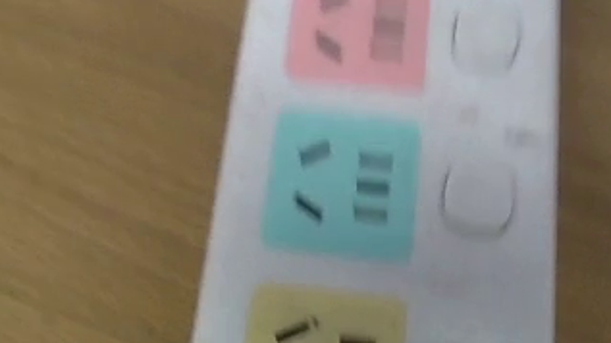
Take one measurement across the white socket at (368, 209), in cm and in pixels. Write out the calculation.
Physical span ≈ 8.0 cm
Edges: (214, 205), (555, 214)
Apparent span = √((555 - 214)² + (214 - 205)²) = 341 px
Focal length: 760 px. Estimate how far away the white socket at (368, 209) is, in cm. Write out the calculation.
Depth = focal length · physical span / apparent span = 760 · 8.0 / 341 = 17.8 cm
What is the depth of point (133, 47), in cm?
23.1
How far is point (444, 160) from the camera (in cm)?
18.0
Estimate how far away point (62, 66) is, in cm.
22.9
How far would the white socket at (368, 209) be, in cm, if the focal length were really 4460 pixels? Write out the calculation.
Depth = focal length · physical span / apparent span = 4460 · 8.0 / 341 = 104.6 cm
